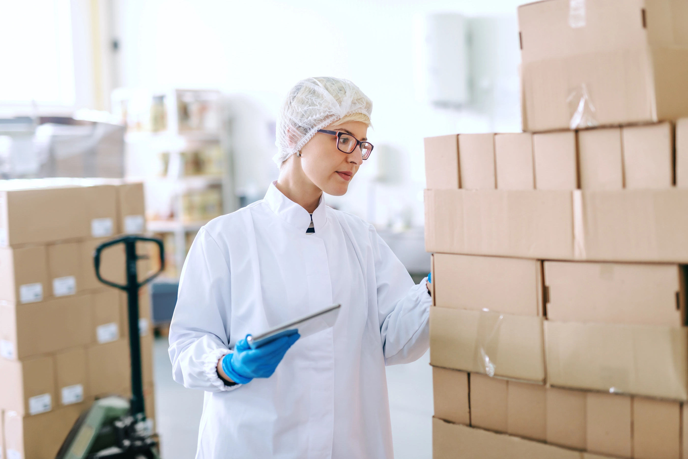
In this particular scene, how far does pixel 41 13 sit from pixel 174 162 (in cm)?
239

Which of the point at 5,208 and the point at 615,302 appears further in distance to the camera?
the point at 5,208

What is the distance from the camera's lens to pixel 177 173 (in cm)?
544

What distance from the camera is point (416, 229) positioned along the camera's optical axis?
4.46m

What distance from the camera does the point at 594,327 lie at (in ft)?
3.37

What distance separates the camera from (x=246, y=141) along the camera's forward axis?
5766 millimetres

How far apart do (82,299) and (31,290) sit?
0.24 metres

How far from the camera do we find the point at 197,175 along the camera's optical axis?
554 centimetres

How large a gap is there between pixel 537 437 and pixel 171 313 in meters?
4.53

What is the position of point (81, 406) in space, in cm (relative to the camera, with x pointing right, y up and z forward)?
(-129, -87, 265)

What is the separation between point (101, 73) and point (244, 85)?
2.14m

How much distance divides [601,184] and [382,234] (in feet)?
11.5

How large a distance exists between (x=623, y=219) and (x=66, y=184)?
252cm

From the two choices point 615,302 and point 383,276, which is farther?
point 383,276

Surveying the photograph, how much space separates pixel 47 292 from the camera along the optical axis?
2498 millimetres

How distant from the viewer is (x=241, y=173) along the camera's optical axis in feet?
19.2

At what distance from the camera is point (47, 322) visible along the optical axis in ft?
8.20

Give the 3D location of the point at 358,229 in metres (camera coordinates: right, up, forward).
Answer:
(0.05, 0.00, 1.68)

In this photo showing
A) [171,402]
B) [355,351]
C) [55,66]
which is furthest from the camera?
[55,66]

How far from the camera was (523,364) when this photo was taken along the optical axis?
3.64ft

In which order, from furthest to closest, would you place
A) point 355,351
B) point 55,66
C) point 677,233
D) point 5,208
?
1. point 55,66
2. point 5,208
3. point 355,351
4. point 677,233

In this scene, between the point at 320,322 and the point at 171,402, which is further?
the point at 171,402

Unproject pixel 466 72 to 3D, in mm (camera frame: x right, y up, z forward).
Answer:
(929, 1191, 4090)
